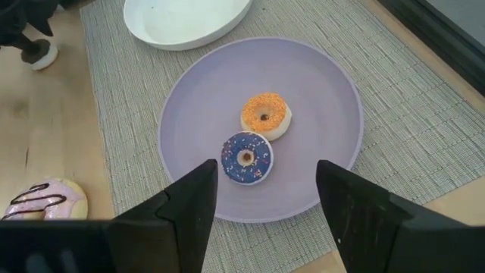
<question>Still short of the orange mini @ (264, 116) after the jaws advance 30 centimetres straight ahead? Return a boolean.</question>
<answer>false</answer>
